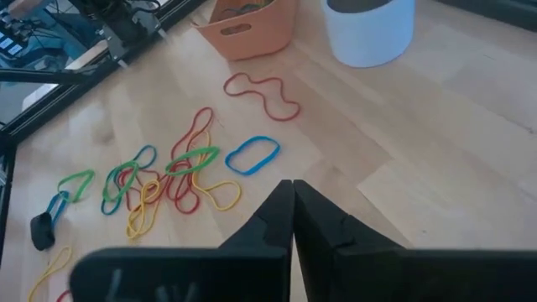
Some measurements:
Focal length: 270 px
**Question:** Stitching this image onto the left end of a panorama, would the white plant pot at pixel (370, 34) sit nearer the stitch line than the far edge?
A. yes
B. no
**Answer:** A.

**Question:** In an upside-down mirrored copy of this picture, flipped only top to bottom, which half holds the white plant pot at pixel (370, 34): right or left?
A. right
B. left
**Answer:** A.

